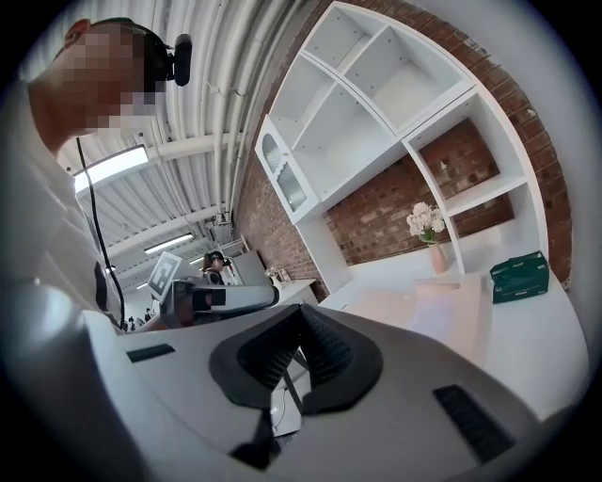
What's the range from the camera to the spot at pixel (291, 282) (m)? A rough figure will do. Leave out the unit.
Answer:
1.9
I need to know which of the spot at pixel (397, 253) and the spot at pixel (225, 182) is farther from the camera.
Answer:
spot at pixel (225, 182)
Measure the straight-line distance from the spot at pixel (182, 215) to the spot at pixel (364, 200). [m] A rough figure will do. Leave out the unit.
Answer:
3.6
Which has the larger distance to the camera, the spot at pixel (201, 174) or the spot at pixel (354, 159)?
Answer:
spot at pixel (201, 174)
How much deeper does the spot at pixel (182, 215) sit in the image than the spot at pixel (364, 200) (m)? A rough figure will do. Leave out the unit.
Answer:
1.9
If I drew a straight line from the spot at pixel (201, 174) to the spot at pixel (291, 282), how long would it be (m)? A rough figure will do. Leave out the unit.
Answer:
2.3
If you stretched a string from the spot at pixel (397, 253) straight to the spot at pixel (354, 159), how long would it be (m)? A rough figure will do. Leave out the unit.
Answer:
0.6
